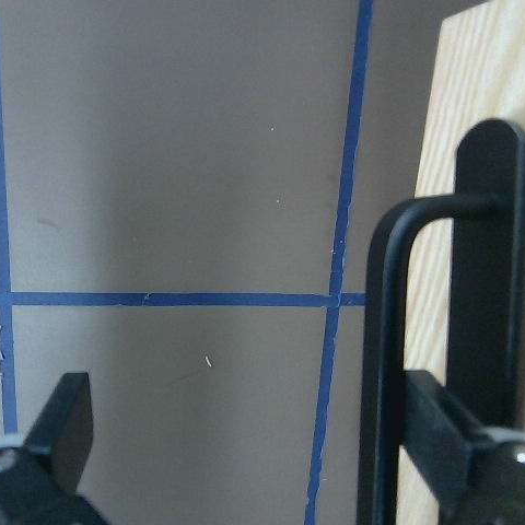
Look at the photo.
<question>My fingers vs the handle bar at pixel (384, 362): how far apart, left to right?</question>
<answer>3.6 cm to the right.</answer>
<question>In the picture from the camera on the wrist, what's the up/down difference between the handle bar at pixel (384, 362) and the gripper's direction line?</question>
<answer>1.6 cm up.</answer>
